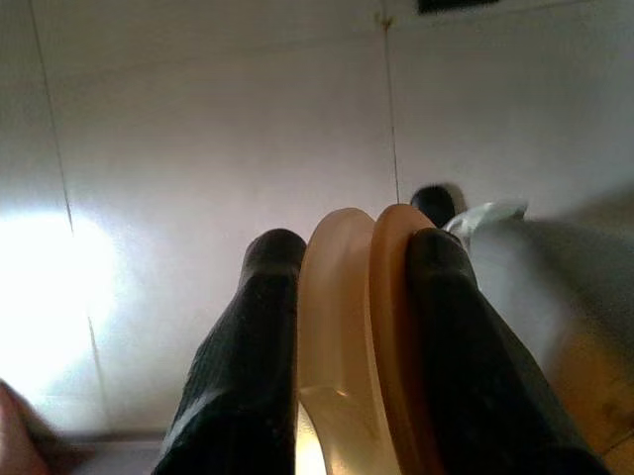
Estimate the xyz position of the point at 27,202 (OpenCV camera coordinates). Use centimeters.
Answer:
(-51.1, -6.1, 69.8)

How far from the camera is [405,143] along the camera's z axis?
24.08 inches

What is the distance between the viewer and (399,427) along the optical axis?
0.06 m

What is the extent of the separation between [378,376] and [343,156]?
569 millimetres

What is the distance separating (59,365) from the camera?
0.73 metres

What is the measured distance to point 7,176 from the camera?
2.283ft

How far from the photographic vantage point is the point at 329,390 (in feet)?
0.24

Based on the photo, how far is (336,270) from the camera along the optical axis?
0.293ft

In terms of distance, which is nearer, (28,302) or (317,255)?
(317,255)

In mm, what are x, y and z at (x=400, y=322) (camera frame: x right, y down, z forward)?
(14, 15, 73)

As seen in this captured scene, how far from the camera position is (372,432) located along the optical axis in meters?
0.07

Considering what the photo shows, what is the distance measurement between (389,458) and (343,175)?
57.1cm

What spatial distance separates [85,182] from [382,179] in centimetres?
49.8

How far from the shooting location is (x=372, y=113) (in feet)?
1.98

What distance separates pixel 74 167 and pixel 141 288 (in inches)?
9.20

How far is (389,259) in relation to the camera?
0.278ft

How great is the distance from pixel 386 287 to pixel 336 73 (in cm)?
58.0

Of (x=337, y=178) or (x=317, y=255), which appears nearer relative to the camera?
(x=317, y=255)

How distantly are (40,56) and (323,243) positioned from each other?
2.614ft

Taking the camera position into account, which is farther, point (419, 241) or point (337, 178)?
point (337, 178)

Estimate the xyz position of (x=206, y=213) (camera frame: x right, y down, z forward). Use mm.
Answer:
(-186, -39, 658)
